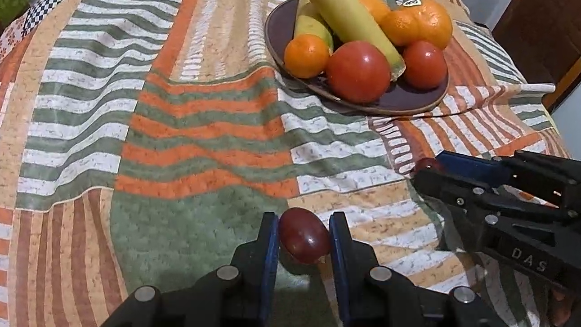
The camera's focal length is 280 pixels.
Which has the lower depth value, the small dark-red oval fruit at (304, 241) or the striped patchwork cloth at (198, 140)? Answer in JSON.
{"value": "small dark-red oval fruit"}
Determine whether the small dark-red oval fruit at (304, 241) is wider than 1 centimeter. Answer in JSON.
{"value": true}
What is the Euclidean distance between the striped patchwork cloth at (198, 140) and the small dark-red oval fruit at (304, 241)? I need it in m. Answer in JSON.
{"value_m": 0.110}
